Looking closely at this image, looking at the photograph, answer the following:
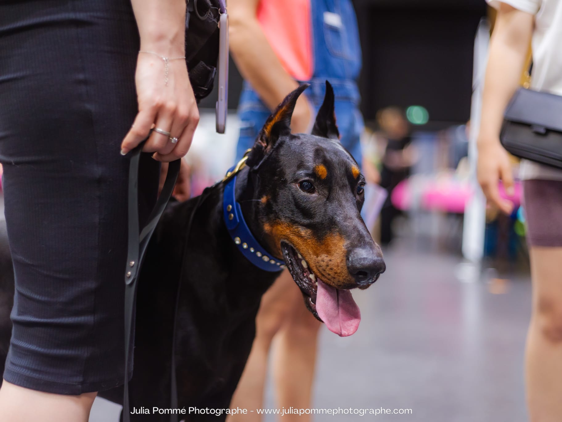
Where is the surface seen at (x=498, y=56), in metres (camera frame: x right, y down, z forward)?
(0.62, -0.44, 1.51)

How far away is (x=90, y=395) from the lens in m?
0.82

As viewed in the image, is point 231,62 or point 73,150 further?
point 231,62

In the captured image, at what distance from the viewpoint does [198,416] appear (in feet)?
3.94

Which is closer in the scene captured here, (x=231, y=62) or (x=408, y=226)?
(x=231, y=62)

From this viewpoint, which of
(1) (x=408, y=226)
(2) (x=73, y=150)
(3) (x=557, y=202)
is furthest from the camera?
(1) (x=408, y=226)

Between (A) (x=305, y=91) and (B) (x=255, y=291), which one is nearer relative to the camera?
(B) (x=255, y=291)

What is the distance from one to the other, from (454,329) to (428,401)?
1.46 m

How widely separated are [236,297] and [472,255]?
5.88 metres

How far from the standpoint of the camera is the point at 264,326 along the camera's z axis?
1630 mm

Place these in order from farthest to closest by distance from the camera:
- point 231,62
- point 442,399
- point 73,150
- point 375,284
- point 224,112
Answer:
point 231,62, point 375,284, point 442,399, point 224,112, point 73,150

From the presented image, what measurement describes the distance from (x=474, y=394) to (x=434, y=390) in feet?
0.59

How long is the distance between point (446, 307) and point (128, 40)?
4.01 metres

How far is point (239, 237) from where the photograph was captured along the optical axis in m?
1.19

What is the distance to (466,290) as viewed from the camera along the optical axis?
5.11 m

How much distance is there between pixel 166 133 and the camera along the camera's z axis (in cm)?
79

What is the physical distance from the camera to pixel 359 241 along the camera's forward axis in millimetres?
1028

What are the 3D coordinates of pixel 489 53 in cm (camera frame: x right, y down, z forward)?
(62, -46, 156)

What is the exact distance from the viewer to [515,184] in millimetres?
5964

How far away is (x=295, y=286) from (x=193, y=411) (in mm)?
550

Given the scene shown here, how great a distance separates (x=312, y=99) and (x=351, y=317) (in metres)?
0.78

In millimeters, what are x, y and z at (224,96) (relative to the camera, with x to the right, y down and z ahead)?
(-116, -232, 1064)

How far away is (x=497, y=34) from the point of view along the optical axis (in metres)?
1.54
